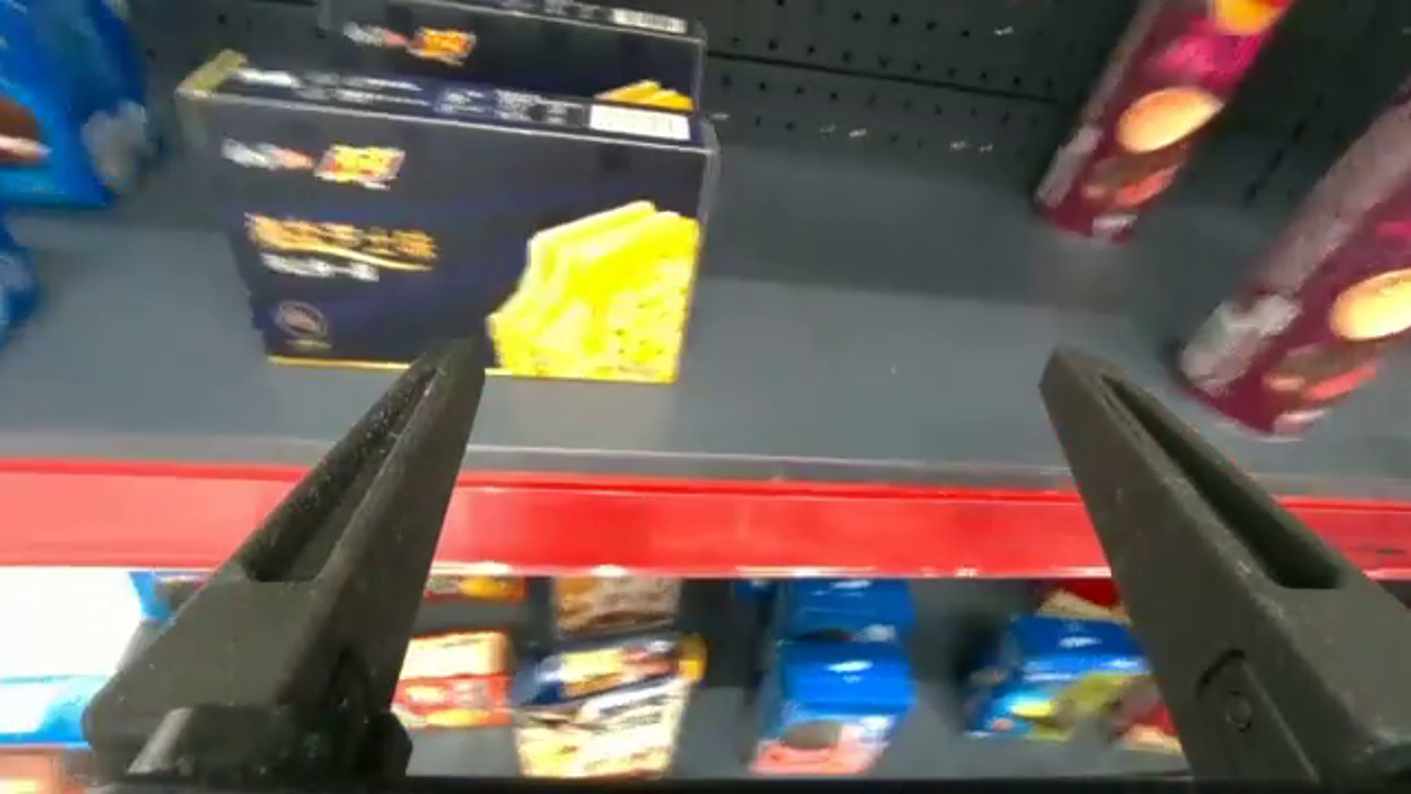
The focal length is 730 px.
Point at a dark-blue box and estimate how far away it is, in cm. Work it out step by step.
Location: (475, 232)
Opposite edges: (216, 202), (694, 264)
Size in the image = sqrt((694 - 216)^2 + (264 - 202)^2) = 482 px
Actual size ≈ 16.0 cm
Distance from the camera = focal length * actual size / size in the image = 730 * 16.0 / 482 = 24.2 cm
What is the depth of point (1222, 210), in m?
0.56
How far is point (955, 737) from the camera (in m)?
0.65
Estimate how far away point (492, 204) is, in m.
0.24
